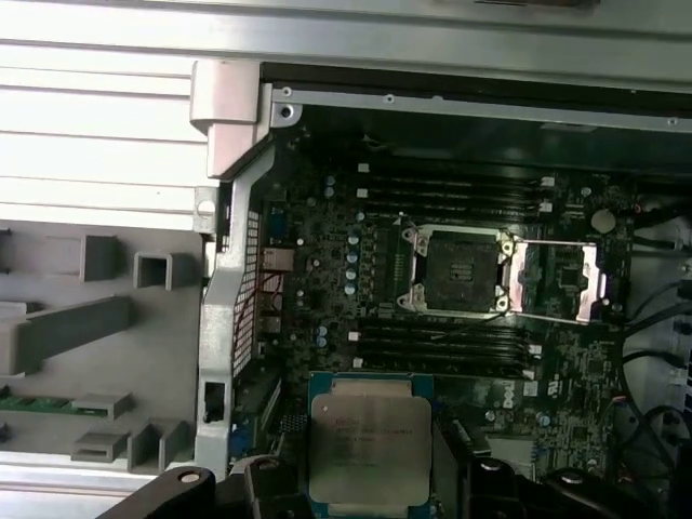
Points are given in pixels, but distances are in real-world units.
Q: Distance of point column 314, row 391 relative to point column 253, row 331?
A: 18.3 cm
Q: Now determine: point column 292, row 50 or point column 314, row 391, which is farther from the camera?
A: point column 292, row 50
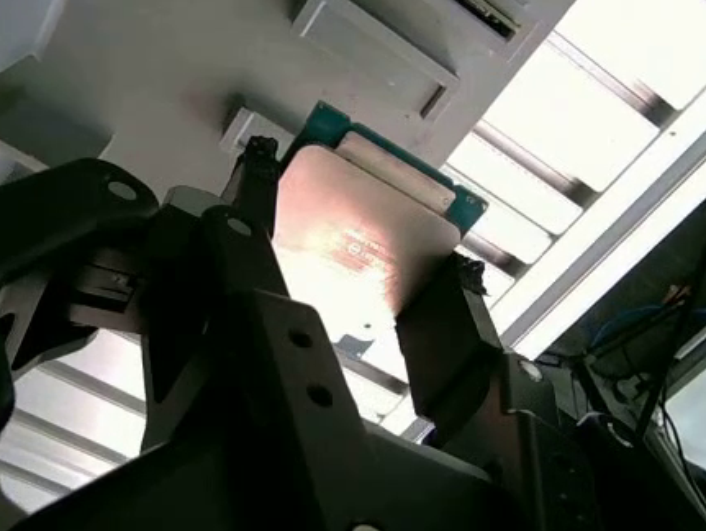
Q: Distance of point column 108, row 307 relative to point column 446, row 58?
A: 16.2 cm
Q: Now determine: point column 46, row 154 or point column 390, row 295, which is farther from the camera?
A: point column 46, row 154
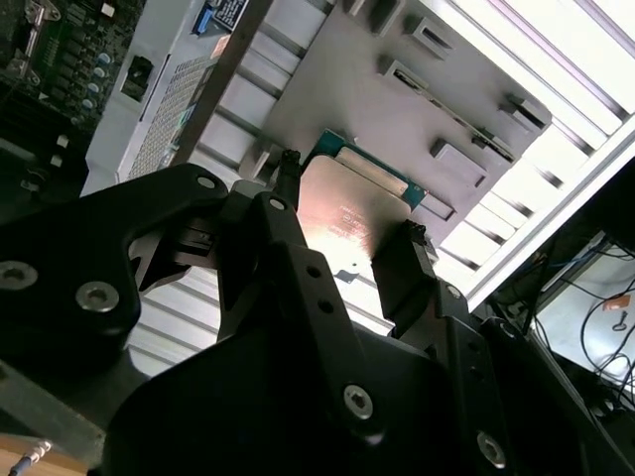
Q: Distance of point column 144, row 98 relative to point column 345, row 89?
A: 19.9 cm
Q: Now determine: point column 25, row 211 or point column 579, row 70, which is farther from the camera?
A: point column 579, row 70
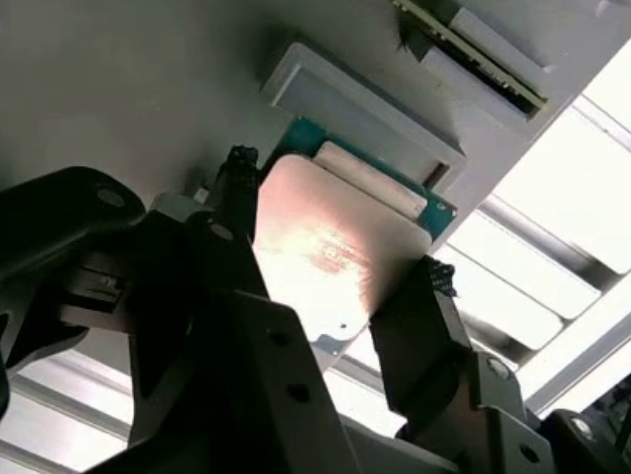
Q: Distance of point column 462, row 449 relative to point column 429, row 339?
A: 3.8 cm
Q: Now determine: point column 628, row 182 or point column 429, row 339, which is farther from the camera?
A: point column 628, row 182
